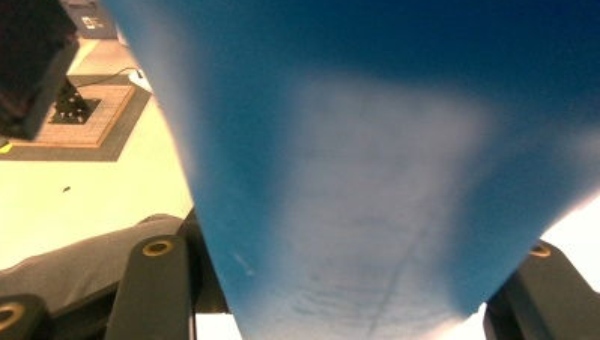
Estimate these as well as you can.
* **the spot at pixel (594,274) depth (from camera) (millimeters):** 297
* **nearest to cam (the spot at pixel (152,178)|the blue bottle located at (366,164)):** blue bottle located at (366,164)
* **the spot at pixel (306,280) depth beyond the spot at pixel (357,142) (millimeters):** 21
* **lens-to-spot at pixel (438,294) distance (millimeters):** 68
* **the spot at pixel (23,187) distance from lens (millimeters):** 1268
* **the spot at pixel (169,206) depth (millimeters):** 1194
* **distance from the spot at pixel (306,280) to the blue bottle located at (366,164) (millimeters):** 31
